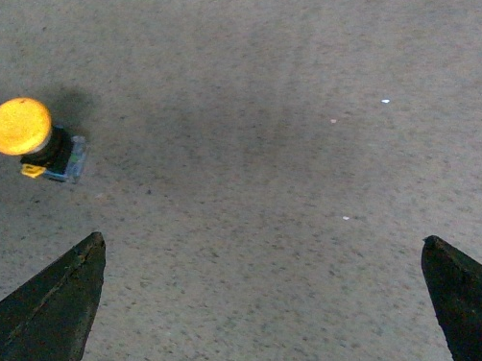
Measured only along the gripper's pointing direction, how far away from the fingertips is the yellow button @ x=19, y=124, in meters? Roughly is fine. Roughly 0.14 m.
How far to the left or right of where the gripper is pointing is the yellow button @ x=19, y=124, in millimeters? Left by 141 mm.
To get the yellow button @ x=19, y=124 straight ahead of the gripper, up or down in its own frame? Down.
